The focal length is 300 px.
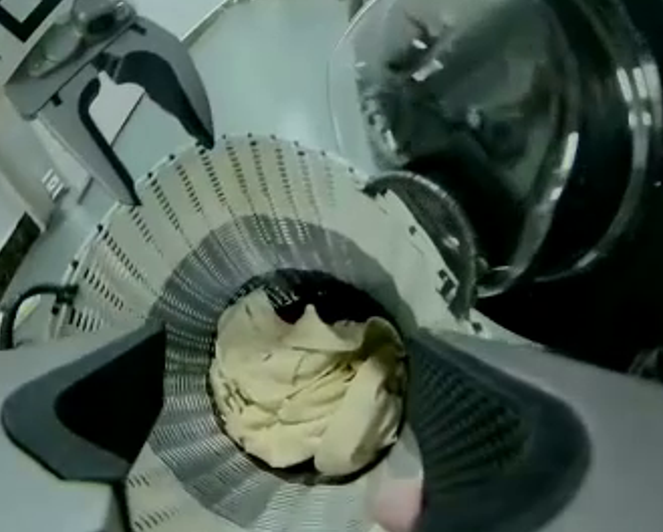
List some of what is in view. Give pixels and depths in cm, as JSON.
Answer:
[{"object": "crumpled pale yellow cloth", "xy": [305, 389], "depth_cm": 45.2}]

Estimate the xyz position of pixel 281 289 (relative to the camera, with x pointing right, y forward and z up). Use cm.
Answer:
(-9.5, 58.6, -4.6)

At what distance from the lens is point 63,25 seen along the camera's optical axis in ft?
0.327

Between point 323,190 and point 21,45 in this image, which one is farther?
point 323,190

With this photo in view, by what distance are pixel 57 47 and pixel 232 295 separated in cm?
46.5

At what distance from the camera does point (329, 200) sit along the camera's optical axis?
35.4 cm

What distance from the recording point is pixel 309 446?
1.354 feet

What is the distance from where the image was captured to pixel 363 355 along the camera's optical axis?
1.541 feet

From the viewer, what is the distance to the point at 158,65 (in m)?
0.167

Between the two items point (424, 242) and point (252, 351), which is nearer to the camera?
point (424, 242)

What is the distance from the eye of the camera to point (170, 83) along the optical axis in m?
0.179

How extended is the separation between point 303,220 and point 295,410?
27.3 cm

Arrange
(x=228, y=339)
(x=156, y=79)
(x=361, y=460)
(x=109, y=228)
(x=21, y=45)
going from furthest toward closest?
(x=228, y=339) > (x=361, y=460) > (x=109, y=228) > (x=156, y=79) > (x=21, y=45)

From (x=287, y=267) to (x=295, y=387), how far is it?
0.208m

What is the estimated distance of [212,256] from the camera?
466mm

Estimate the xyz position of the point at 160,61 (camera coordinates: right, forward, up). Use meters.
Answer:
(-0.124, 0.163, 0.144)

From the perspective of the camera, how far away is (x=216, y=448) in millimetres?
396

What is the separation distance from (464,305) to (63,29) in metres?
0.318
